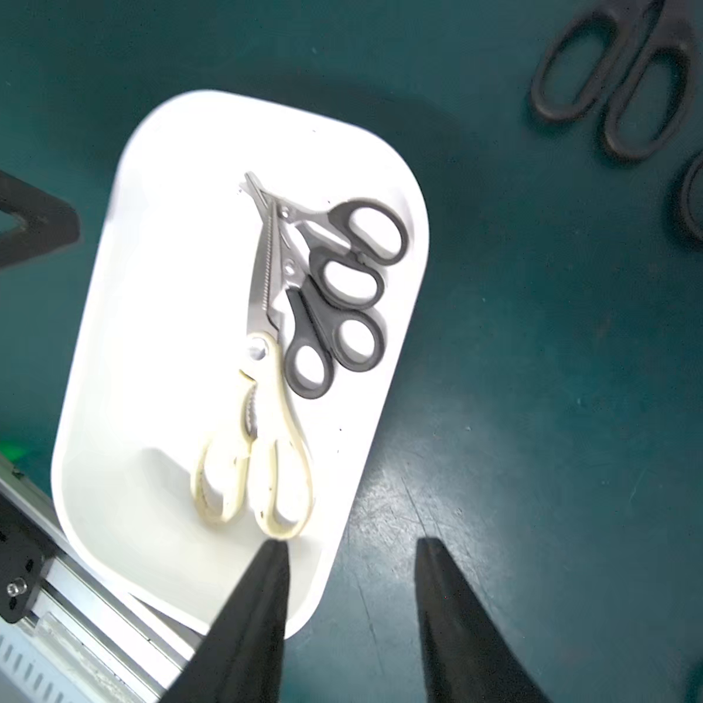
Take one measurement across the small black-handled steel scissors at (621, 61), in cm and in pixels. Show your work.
Physical span: about 7.3 cm
Endpoints: (562, 31), (691, 98)
Span in the image = sqrt((691 - 562)^2 + (98 - 31)^2) = 145 px
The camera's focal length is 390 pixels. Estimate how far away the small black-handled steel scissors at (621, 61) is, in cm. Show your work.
Distance from the camera = focal length * physical span / span in the image = 390 * 7.3 / 145 = 19.6 cm
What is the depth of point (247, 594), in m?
0.074
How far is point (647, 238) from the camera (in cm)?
21.2
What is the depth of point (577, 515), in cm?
22.2
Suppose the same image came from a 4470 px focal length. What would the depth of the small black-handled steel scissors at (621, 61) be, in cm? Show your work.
Distance from the camera = focal length * physical span / span in the image = 4470 * 7.3 / 145 = 225.0 cm
